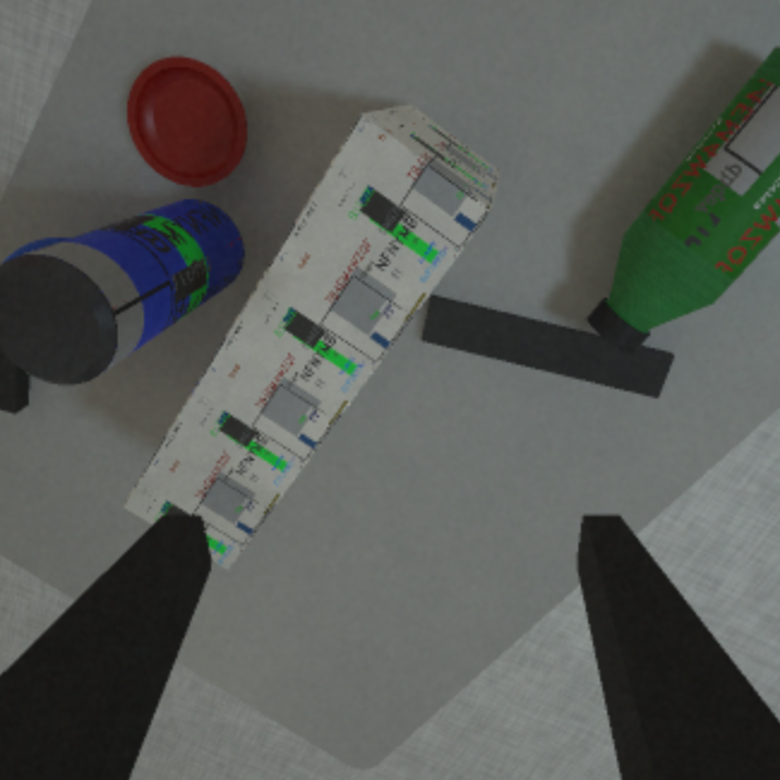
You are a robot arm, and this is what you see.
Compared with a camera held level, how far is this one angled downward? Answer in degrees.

approximately 62°

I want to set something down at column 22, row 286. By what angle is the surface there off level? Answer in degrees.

approximately 0°

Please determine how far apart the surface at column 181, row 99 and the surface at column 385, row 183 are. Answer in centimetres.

approximately 17.0 cm

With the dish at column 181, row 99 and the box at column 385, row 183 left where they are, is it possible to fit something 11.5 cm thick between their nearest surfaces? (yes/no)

no

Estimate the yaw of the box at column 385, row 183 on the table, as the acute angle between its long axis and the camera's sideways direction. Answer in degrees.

approximately 57°

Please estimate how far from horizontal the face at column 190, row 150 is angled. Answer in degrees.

approximately 1°

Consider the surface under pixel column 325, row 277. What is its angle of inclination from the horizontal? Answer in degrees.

approximately 0°

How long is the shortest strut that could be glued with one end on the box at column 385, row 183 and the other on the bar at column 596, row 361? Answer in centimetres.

approximately 0.9 cm

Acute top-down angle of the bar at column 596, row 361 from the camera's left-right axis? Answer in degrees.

approximately 10°

